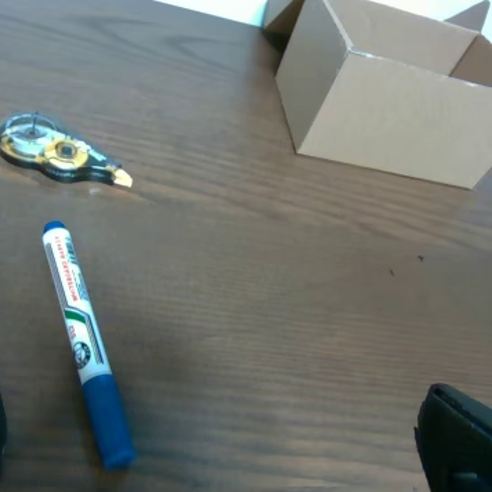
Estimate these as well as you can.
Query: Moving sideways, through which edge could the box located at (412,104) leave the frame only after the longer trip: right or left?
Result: left
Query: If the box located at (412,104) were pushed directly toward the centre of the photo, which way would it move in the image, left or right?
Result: left
